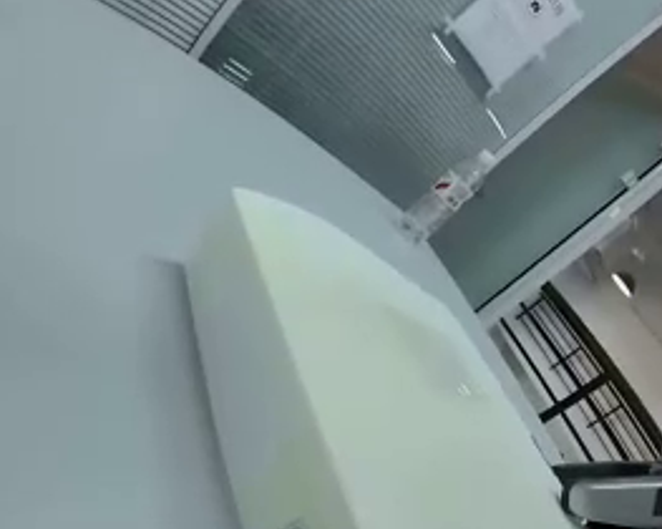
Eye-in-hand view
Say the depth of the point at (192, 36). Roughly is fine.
89 centimetres.

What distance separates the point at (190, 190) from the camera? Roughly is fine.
25 centimetres.

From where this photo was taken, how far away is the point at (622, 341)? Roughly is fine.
392 centimetres.

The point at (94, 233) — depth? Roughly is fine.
16 centimetres.

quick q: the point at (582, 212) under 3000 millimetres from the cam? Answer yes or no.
Yes.

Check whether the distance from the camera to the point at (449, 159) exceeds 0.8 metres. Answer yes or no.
Yes.

